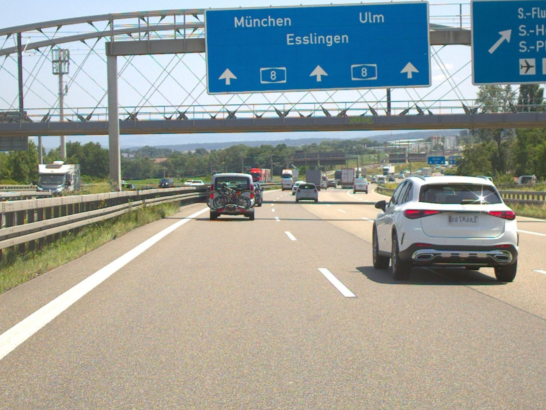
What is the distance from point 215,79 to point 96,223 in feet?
79.0

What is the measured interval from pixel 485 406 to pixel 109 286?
10965mm

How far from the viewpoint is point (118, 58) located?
5670 cm

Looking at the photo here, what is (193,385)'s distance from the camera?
415 inches

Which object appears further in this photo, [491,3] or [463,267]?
[491,3]

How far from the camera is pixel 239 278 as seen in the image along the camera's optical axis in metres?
22.0

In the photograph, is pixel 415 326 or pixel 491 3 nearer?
pixel 415 326

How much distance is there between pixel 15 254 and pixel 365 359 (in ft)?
41.4

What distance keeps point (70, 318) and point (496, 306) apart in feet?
18.6

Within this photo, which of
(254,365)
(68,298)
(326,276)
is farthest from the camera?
(326,276)

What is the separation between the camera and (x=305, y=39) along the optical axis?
56.7 m

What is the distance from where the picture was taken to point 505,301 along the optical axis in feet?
60.6

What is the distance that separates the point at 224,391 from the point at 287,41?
47.1 meters

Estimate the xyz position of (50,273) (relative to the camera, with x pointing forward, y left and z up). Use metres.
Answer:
(22.15, 3.59, -1.10)

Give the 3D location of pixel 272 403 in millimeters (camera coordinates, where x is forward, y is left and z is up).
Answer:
(9698, 7, -1387)

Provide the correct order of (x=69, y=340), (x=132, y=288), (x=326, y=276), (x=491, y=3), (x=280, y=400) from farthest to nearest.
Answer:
1. (x=491, y=3)
2. (x=326, y=276)
3. (x=132, y=288)
4. (x=69, y=340)
5. (x=280, y=400)

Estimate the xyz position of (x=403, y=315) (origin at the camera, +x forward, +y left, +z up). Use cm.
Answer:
(1630, -154, -129)

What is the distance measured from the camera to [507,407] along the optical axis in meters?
9.73

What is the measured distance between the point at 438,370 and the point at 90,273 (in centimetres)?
1217

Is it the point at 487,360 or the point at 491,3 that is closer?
the point at 487,360

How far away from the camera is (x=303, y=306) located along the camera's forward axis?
56.9 ft

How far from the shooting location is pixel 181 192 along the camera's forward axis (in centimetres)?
7674

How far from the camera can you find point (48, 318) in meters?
15.4
